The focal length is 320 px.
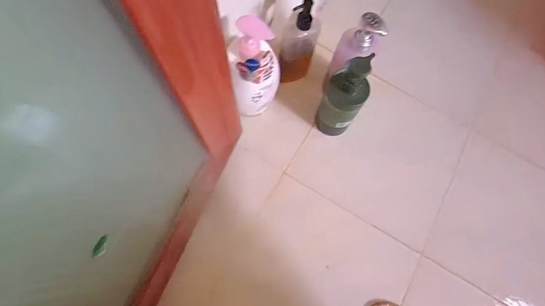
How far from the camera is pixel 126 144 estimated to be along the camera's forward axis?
576 mm

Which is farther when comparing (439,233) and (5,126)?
(439,233)

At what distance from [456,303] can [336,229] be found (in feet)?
0.799

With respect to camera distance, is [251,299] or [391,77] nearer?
[251,299]

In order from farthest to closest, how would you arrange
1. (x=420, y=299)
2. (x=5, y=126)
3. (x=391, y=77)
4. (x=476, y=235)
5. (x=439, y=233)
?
(x=391, y=77) → (x=439, y=233) → (x=476, y=235) → (x=420, y=299) → (x=5, y=126)

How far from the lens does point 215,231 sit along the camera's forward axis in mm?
602

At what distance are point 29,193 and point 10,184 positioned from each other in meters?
0.027

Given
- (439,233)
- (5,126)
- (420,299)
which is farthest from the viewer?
(439,233)

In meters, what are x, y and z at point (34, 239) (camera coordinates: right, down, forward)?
(-0.343, 0.125, 0.484)

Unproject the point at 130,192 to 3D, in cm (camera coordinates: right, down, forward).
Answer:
(-25.2, 7.0, 58.4)

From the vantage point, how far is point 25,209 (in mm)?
484

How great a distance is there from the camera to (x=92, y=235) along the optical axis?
54.3 centimetres

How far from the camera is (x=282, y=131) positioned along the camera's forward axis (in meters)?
0.664

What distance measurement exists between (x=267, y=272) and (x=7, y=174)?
426 millimetres

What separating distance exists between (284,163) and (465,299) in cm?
40.4

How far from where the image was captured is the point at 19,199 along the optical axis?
480 mm

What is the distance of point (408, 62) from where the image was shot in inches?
42.51

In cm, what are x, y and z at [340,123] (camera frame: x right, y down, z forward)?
(12.6, -5.4, 57.7)

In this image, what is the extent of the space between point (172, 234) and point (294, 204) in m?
0.223

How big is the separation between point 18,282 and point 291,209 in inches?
16.26

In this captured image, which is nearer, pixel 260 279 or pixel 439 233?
pixel 260 279

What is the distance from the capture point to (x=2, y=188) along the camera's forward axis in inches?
18.21

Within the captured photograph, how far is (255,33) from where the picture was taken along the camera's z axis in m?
0.461
